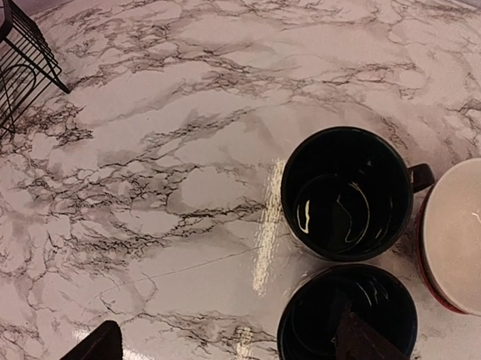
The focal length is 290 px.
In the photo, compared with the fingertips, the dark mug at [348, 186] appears higher.
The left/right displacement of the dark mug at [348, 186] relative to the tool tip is 11.2 cm to the right.
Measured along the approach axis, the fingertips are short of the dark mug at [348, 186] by 15.8 cm.
